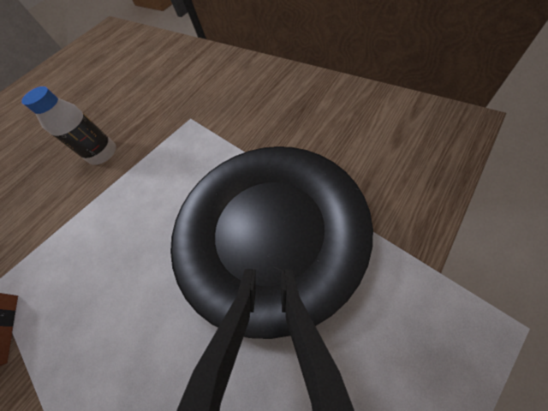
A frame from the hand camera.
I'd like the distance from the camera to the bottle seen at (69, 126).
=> 0.298 metres.
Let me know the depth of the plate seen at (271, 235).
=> 0.251 metres.
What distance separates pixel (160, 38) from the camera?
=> 0.496 metres.
